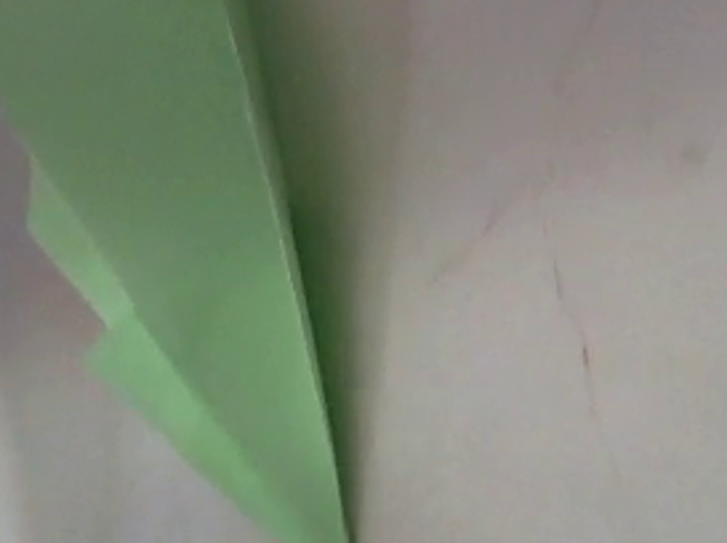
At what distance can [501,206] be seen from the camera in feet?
0.680

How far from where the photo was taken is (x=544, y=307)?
0.202 meters

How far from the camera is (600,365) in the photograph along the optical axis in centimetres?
19.3

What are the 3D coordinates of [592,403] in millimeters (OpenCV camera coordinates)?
(44, 25, 196)

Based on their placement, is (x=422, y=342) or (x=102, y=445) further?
(x=102, y=445)

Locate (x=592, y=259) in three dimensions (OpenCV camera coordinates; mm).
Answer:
(42, -2, 190)

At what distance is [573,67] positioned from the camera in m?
0.187

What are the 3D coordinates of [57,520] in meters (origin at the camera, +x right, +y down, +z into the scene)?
(-0.118, 0.098, 0.426)

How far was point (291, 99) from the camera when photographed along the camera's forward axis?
25.7cm

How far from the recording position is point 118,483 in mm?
374

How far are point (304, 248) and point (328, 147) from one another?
28 millimetres

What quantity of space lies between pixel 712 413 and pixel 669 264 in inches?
1.06

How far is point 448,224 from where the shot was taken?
0.723 feet

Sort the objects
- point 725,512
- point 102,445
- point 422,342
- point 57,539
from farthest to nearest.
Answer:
point 57,539 → point 102,445 → point 422,342 → point 725,512

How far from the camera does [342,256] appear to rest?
25.1cm

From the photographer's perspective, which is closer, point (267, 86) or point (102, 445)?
point (267, 86)

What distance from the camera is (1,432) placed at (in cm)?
46.0

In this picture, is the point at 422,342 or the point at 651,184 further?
the point at 422,342

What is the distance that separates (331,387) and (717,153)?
12.7cm

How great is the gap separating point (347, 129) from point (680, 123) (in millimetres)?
91

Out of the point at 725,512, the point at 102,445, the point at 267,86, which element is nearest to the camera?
the point at 725,512

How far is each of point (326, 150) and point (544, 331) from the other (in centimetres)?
7.6
